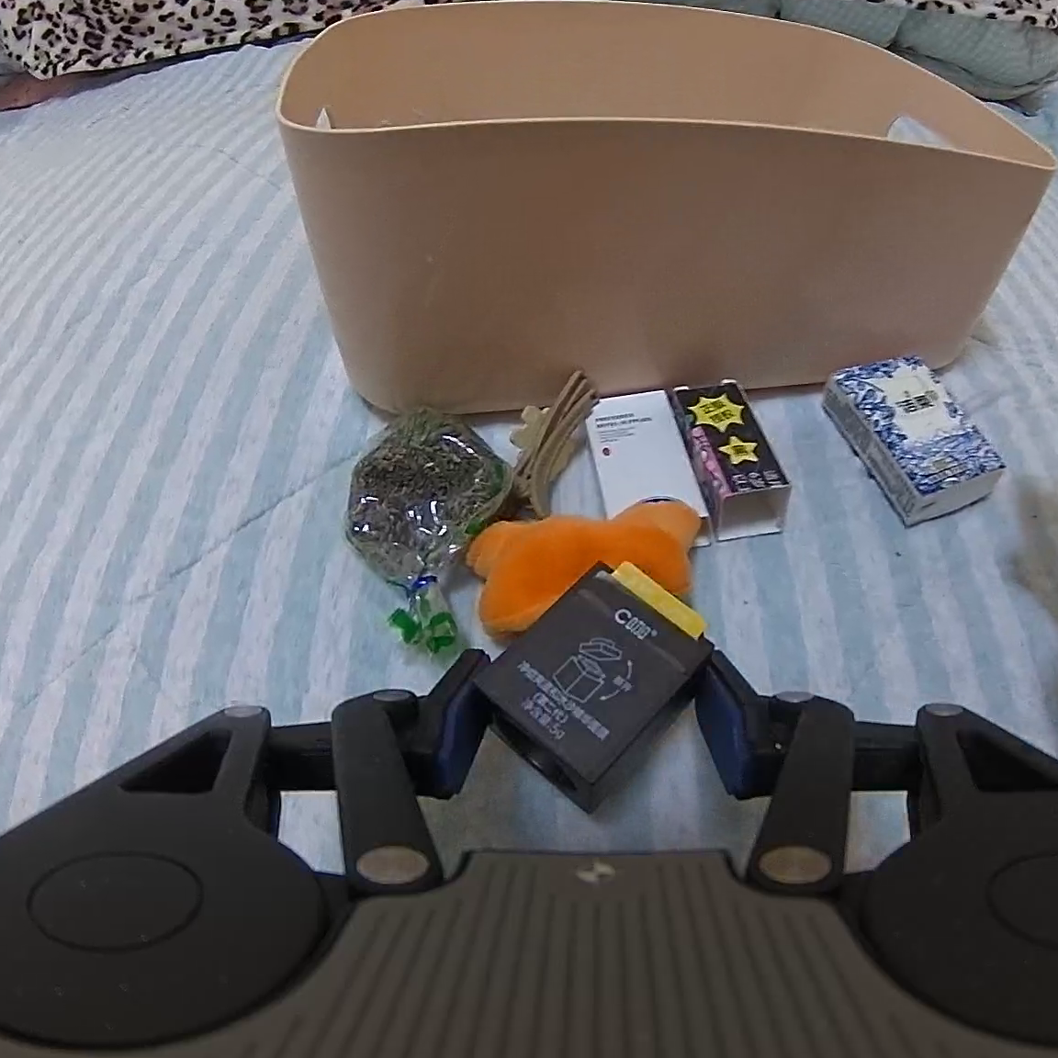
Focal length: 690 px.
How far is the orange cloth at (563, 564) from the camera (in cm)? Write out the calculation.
True size ≈ 6.1 cm
Endpoints: (485, 582), (696, 534)
Size in the image = sqrt((696 - 485)^2 + (582 - 534)^2) = 216 px
Distance = focal length * true size / size in the image = 690 * 6.1 / 216 = 19.5 cm
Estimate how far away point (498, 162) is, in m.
0.16
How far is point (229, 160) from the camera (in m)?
0.37
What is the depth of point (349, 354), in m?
0.22
